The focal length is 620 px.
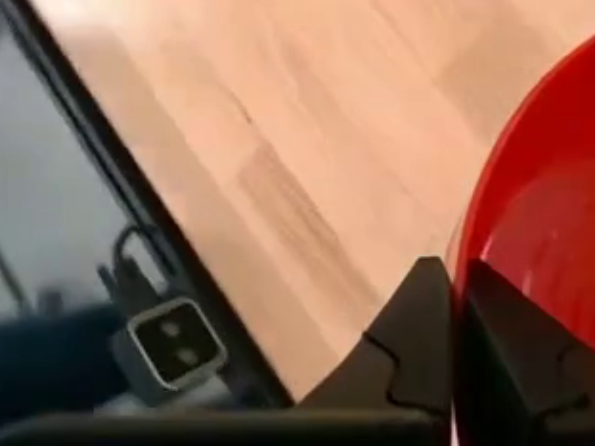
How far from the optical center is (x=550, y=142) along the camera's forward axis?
0.129 meters

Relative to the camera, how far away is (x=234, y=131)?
35.4 cm

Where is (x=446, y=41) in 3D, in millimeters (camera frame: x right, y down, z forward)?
(66, -81, 265)

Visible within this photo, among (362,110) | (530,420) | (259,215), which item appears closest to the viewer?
(530,420)

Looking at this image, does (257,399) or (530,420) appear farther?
(257,399)

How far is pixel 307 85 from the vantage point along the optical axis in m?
0.317

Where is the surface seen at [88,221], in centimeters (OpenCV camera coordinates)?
(-14.0, -0.2, 45.3)

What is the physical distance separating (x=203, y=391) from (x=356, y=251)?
127 millimetres

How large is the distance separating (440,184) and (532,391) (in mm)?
228

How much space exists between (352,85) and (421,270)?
0.216 metres

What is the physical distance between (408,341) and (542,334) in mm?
17

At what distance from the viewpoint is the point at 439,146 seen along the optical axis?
0.279 metres

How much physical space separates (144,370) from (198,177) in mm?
111

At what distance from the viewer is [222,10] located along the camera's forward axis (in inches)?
13.34

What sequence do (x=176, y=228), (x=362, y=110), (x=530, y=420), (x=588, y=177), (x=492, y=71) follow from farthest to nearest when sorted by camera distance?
(x=176, y=228)
(x=362, y=110)
(x=492, y=71)
(x=588, y=177)
(x=530, y=420)

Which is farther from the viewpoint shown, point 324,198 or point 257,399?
point 257,399

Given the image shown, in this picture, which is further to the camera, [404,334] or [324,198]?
[324,198]

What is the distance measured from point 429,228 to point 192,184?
0.515 feet

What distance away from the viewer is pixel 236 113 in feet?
1.149

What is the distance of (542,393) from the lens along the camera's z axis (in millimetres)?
61

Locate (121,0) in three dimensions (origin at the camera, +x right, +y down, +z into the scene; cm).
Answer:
(-10.4, -13.4, 38.5)

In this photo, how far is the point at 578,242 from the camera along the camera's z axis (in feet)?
0.438

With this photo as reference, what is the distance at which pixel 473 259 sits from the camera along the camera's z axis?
0.323 ft
